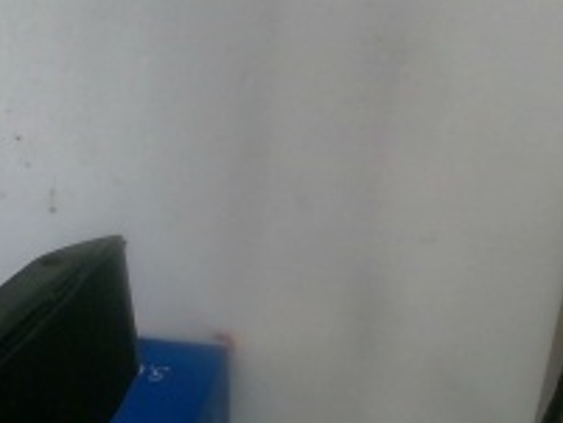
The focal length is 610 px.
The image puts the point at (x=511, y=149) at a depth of twenty-four centimetres.
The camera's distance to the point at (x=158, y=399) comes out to twenty-four centimetres.
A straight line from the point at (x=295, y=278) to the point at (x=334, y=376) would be five centimetres long.
